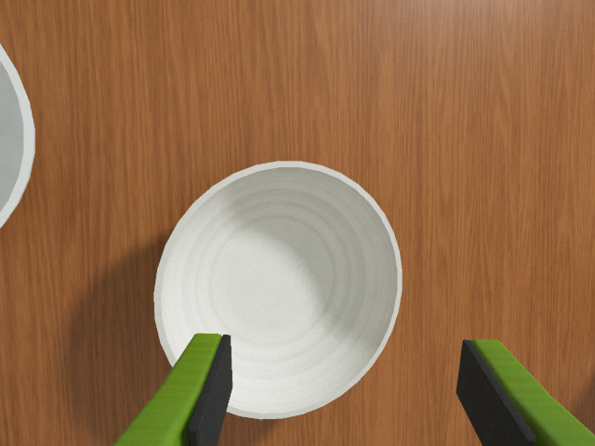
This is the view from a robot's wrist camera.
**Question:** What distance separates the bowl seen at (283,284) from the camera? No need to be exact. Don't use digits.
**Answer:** Nine inches

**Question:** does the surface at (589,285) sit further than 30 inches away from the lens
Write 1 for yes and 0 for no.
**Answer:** 0

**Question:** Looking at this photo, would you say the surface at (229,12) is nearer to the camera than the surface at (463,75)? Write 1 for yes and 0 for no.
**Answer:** 1

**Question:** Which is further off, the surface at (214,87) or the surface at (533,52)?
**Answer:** The surface at (533,52)

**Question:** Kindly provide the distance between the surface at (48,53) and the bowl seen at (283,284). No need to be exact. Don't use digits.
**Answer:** Six inches

